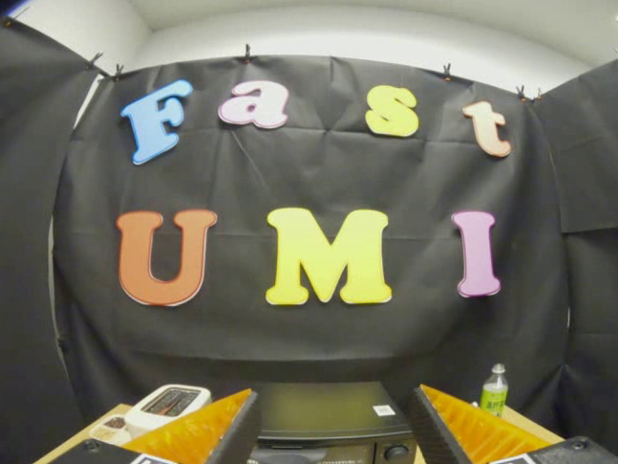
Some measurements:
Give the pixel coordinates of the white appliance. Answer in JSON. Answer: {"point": [167, 404]}
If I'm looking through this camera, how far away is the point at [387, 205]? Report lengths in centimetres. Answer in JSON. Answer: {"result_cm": 90.7}
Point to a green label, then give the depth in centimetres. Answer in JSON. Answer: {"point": [489, 397], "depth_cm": 48.8}
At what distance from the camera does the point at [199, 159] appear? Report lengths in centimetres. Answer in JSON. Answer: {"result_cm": 89.3}
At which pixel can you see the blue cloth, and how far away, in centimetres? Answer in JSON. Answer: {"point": null, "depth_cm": null}
